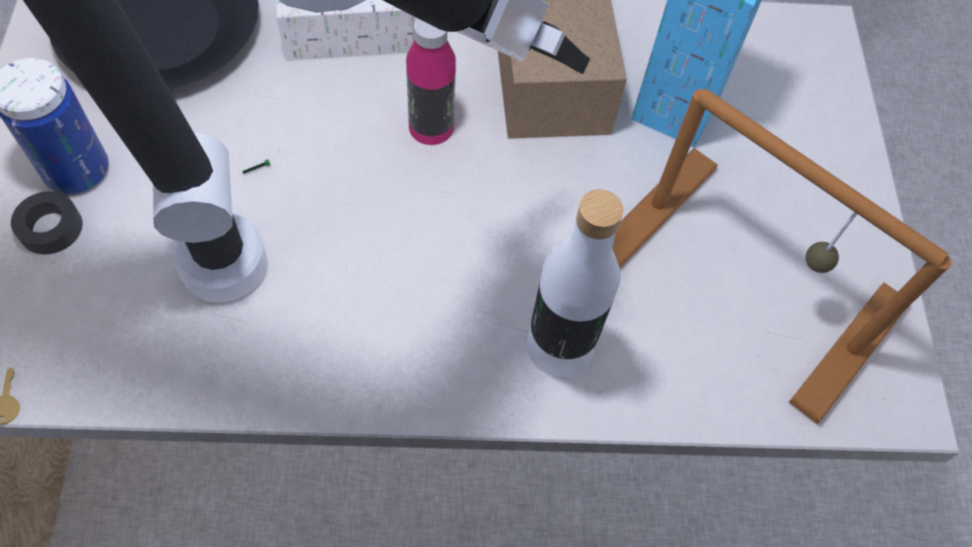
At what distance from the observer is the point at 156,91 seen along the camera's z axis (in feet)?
1.996

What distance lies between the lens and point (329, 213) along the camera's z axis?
874 millimetres

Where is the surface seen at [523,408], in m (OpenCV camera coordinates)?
(0.033, 0.117, 0.790)

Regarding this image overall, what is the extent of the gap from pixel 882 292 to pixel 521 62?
0.400m

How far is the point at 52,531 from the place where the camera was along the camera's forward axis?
4.846ft

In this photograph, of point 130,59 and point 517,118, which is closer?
point 130,59

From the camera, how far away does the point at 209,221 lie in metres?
0.715

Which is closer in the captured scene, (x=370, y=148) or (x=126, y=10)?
(x=370, y=148)

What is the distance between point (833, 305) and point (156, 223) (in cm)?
60.3

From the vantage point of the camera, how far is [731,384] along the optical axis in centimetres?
81.1

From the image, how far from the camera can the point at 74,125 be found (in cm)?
80.3

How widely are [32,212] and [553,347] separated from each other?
1.629 ft

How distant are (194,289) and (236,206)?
0.341 ft

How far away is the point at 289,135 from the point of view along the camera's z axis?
915 mm

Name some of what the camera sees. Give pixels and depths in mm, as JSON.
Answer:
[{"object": "bottle", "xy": [577, 289], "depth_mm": 673}]

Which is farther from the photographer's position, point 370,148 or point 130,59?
point 370,148

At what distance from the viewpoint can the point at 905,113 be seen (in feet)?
6.511

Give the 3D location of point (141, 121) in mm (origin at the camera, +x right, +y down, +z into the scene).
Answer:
(-232, -103, 614)
